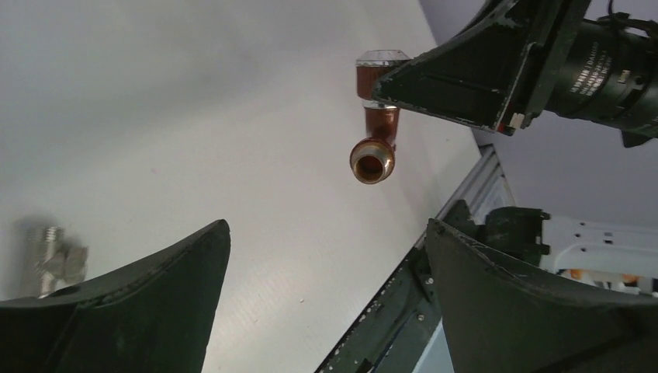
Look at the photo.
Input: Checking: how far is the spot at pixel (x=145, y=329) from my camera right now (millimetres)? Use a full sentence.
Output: Seen from the camera, the spot at pixel (x=145, y=329) lies at a depth of 81mm.
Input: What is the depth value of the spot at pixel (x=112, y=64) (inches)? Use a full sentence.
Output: The distance from the camera to the spot at pixel (x=112, y=64) is 10.7in.
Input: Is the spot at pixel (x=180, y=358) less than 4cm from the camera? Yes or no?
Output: no
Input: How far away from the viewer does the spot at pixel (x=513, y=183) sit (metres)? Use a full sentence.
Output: In this image, the depth of the spot at pixel (x=513, y=183) is roughly 0.757m.
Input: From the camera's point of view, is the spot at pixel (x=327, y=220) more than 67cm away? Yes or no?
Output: no
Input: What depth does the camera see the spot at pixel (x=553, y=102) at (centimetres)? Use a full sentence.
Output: The camera is separated from the spot at pixel (x=553, y=102) by 21.3cm.
